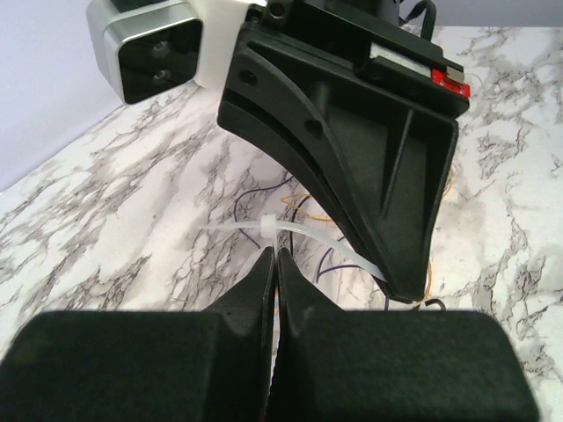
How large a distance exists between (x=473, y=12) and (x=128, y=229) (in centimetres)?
64.7

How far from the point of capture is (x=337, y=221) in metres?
0.152

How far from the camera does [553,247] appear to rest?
27.0 cm

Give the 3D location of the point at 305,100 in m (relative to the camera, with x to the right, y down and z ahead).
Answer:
(0.009, -0.043, 0.132)

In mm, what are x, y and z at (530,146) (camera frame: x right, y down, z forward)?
(253, -67, 347)

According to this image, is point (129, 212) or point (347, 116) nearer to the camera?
point (347, 116)

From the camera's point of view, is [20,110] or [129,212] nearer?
[129,212]

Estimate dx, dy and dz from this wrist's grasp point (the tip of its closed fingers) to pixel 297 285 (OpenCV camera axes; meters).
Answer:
(0.011, 0.003, -0.049)

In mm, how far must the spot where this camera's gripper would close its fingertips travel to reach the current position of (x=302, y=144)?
51

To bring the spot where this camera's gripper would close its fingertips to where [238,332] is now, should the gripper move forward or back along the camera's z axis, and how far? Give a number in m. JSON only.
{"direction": "back", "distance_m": 0.107}

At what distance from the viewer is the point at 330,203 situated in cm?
15.1

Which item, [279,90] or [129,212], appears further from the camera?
[129,212]

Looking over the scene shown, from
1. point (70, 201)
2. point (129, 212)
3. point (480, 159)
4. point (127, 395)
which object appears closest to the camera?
point (127, 395)

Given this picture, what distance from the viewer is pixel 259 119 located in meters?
0.155

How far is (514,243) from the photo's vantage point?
0.281 m

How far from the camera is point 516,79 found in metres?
0.424

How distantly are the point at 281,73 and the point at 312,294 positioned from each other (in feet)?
0.276

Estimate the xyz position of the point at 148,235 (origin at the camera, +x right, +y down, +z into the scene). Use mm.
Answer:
(-147, 25, 378)

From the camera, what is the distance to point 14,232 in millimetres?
433

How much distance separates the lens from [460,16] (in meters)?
0.594

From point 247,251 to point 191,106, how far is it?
32.6cm

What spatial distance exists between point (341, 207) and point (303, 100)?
0.047 m

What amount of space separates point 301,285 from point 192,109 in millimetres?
507

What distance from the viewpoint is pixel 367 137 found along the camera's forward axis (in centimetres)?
14.9

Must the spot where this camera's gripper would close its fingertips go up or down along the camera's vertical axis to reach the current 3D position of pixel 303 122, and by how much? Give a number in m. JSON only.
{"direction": "up", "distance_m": 0.054}

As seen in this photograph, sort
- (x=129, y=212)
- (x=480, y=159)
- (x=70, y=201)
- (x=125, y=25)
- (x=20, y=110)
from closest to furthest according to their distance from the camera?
(x=125, y=25) < (x=480, y=159) < (x=129, y=212) < (x=70, y=201) < (x=20, y=110)

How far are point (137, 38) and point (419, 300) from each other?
6.05 inches
